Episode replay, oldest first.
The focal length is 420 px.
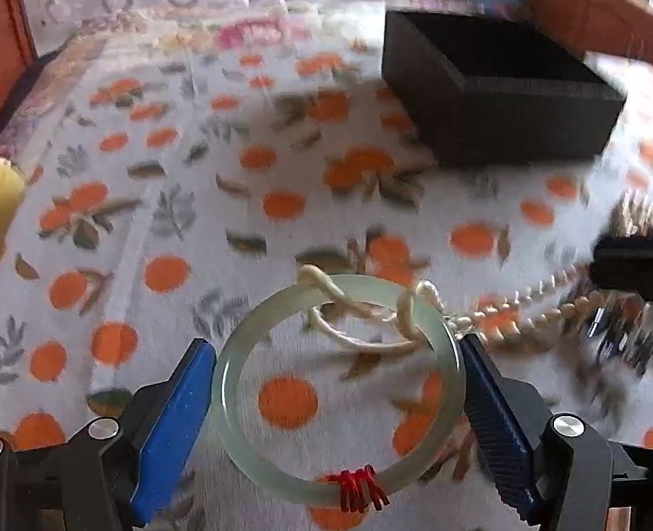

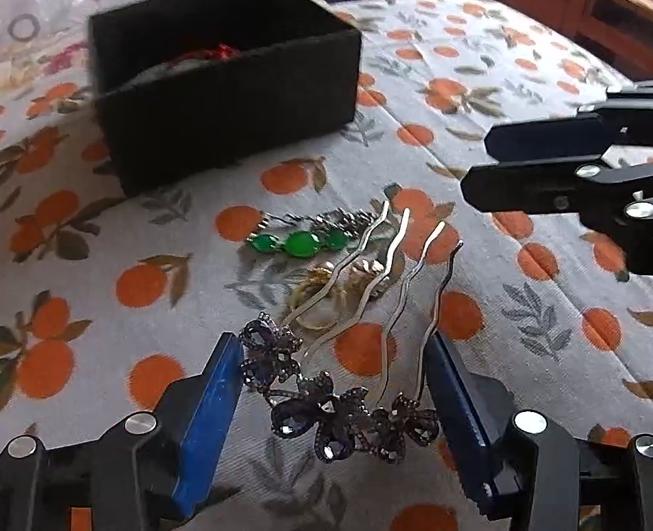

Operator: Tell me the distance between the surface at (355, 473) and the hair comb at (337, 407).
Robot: ~2.6 cm
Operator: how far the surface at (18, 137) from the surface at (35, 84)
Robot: ~8.1 cm
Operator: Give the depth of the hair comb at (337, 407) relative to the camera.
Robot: ~11.2 cm
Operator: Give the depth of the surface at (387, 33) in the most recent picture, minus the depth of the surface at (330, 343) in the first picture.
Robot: 14.7 cm
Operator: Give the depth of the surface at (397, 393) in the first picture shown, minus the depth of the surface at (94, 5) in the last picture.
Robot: -132.8 cm
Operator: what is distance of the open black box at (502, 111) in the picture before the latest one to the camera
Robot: ~19.8 cm
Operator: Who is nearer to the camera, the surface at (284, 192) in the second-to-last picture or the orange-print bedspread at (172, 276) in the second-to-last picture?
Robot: the orange-print bedspread at (172, 276) in the second-to-last picture
